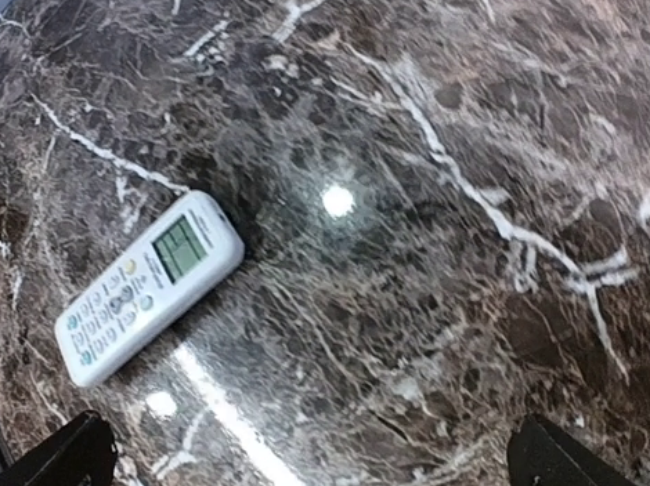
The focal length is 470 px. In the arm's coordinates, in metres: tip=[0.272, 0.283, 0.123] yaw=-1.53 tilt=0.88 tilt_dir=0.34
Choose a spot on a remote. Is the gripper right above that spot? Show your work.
Remote: at (191, 247)
Going straight down, the gripper lands at: (402, 415)
Offset right in the picture ≈ -0.099 m
Offset up in the picture ≈ 0.083 m
Picture right, in the arm's axes = (cos(yaw), sin(yaw)) = (cos(-1.53), sin(-1.53)) = (0.041, -0.999)
Picture up, in the arm's axes = (-sin(yaw), cos(yaw)) = (0.999, 0.041)
Move = offset right * picture right + offset up * picture up = -0.099 * (0.041, -0.999) + 0.083 * (0.999, 0.041) = (0.079, 0.102) m
Goal = tip + move = (0.272, 0.283) + (0.079, 0.102) = (0.351, 0.385) m
Distance to move = sqrt(0.079^2 + 0.102^2) = 0.129 m
Lined up (within 0.02 m)? 0.129 >= 0.02, so no
